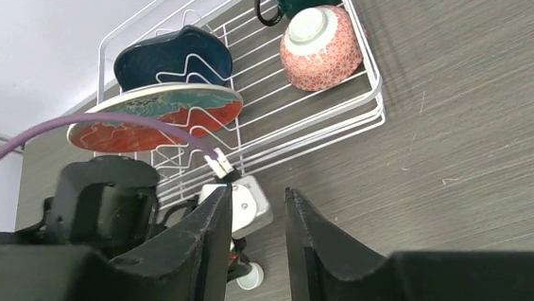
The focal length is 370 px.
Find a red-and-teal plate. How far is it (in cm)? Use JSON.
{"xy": [177, 104], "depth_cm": 46.5}
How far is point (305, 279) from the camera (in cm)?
7.8
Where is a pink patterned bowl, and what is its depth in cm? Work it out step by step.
Position in the image: (321, 55)
Edge pixels: (306, 10), (331, 86)
Span in pixels = √((331 − 306)² + (86 − 10)²) = 80 px
Real span ≈ 9.6 cm
Depth = focal length × real span / span in pixels = 370 × 9.6 / 80 = 44.4 cm
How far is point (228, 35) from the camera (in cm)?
61.9
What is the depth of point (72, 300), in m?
0.03
